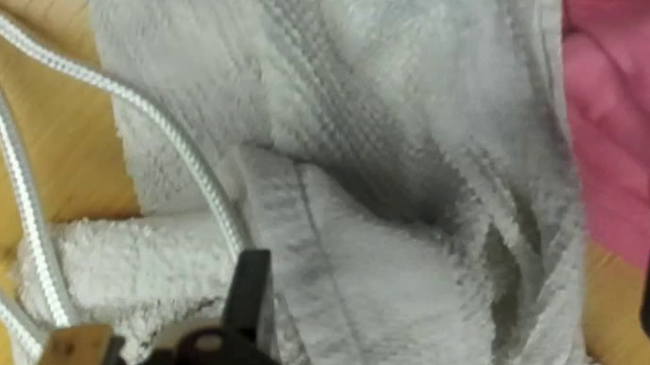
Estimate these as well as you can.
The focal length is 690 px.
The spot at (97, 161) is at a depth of 23.5 cm.
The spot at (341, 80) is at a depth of 22.2 cm.
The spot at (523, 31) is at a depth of 21.6 cm.
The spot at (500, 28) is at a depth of 21.4 cm.
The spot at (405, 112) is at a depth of 22.1 cm.
